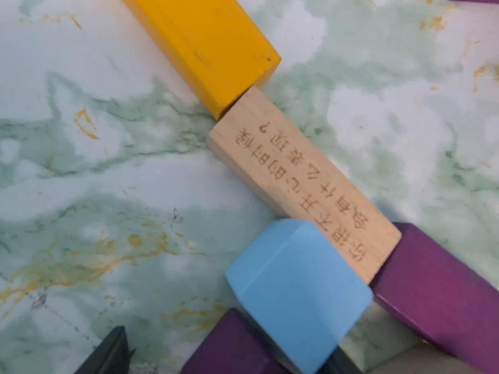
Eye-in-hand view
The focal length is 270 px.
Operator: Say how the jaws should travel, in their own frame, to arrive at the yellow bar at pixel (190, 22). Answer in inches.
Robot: Left by 0.3 inches, then up by 3.7 inches, then forward by 1.9 inches
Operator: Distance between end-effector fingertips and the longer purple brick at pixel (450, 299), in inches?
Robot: 3.5 inches
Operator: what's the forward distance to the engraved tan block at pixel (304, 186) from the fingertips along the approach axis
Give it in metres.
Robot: 0.024 metres
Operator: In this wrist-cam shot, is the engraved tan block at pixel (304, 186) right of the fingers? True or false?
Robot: True
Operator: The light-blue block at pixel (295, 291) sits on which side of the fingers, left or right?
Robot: Right
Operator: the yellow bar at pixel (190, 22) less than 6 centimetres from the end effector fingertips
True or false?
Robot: False
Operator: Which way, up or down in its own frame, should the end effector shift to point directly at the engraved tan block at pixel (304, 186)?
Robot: Up
